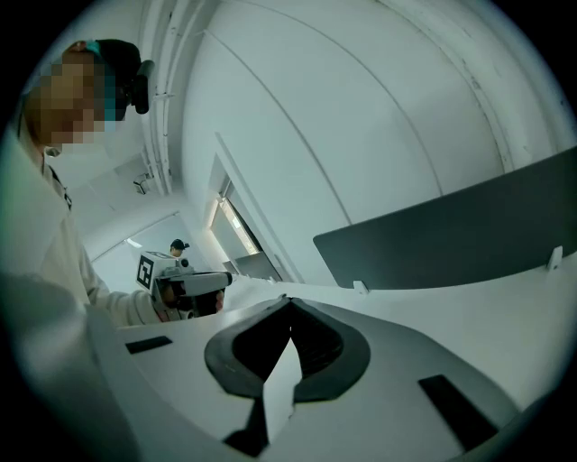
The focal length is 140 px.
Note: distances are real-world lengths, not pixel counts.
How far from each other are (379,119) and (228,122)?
0.804 meters

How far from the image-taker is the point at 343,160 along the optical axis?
39.7 cm

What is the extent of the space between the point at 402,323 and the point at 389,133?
1.657 ft

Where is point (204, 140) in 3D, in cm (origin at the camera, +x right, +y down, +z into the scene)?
(-73.8, -78.0, 92.0)

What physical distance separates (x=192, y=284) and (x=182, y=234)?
282.6 centimetres

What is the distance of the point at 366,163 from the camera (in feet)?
1.172

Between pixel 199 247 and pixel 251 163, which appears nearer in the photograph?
pixel 251 163

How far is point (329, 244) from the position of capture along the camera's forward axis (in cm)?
43.4

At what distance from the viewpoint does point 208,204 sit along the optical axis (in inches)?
62.27

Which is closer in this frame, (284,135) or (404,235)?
(404,235)

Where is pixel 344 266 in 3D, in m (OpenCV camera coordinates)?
(0.184, 0.119, 0.435)

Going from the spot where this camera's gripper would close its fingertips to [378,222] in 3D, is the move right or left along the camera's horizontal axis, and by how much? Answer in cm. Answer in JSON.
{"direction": "right", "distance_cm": 22.0}

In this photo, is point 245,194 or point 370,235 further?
point 245,194

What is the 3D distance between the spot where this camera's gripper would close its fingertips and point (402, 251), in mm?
339

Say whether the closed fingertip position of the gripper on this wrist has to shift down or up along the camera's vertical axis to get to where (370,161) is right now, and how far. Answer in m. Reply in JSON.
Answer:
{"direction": "up", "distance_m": 0.263}

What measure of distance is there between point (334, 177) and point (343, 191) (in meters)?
0.061

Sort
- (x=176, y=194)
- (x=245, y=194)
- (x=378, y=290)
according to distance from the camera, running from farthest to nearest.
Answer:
(x=176, y=194), (x=245, y=194), (x=378, y=290)

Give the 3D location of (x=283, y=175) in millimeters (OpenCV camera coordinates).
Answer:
(-31, -252, 585)

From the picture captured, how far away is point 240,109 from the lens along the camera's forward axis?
1.803ft

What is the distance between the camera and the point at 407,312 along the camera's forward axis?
0.267 m

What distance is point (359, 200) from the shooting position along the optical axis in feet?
1.394

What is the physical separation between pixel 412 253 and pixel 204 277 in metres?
0.448

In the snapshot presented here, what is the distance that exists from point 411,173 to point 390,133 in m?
0.123

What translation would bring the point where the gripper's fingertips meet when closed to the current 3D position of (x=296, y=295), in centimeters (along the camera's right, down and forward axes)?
(3.6, 27.6, 55.5)

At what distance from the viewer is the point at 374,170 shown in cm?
35.2

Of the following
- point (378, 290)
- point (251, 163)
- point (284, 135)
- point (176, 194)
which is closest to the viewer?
point (378, 290)

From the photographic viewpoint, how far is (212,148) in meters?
0.853
